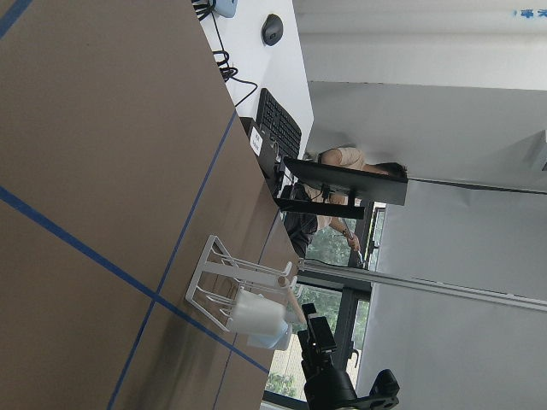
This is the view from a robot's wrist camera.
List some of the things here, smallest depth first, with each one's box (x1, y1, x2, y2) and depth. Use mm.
- white cup rack: [185, 235, 297, 335]; 676 mm
- white cup: [226, 290, 285, 336]; 680 mm
- black computer monitor: [276, 158, 408, 219]; 1086 mm
- black computer mouse: [262, 14, 283, 46]; 1136 mm
- black keyboard: [256, 88, 302, 158]; 1259 mm

